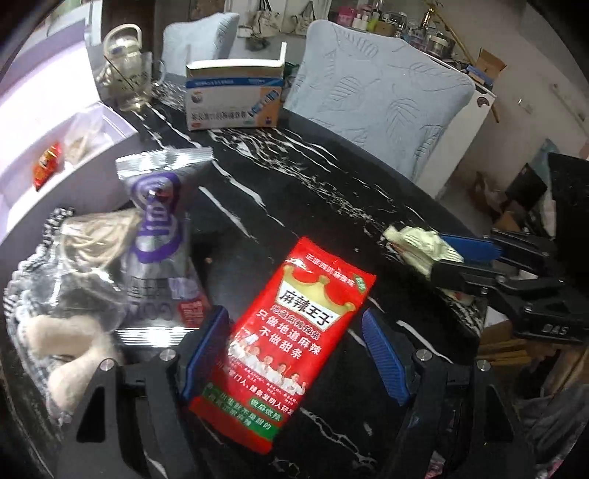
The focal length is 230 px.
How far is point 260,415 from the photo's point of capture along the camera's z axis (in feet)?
0.269

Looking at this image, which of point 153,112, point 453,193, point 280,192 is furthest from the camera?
point 453,193

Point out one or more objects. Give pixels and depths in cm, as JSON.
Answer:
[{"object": "flat red plastic snack packet", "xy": [294, 342], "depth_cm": 10.6}, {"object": "silver-purple foil bag", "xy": [161, 251], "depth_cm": 9.6}, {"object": "black white-veined marble table", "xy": [294, 192], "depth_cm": 19.8}]

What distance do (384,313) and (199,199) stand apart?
17.0 cm

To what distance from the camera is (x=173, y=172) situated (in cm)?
10.8

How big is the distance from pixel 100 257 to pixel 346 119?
540mm

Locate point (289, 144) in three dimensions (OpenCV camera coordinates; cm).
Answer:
(-0.4, -12.4, 24.7)

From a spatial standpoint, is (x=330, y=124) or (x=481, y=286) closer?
(x=481, y=286)

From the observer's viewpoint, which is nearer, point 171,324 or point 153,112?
point 171,324

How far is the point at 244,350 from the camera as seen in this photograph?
0.099m

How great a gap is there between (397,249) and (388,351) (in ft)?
0.248

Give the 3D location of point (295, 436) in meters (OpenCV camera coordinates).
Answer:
(0.001, 0.101, 0.092)

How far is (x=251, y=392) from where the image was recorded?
0.088 meters

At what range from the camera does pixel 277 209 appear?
0.182m

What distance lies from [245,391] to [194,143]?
9.92 inches

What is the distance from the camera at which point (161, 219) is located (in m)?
0.097

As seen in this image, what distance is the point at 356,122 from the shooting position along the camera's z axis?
45.5cm

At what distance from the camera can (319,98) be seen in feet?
1.565
